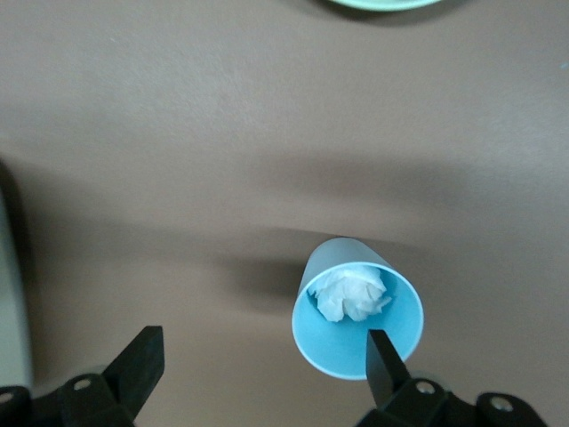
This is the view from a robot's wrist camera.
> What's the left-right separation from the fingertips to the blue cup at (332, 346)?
Right: 4.1 centimetres
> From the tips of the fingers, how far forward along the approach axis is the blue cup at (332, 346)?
About 6.9 centimetres
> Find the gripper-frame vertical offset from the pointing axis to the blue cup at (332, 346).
Down: 3.2 centimetres
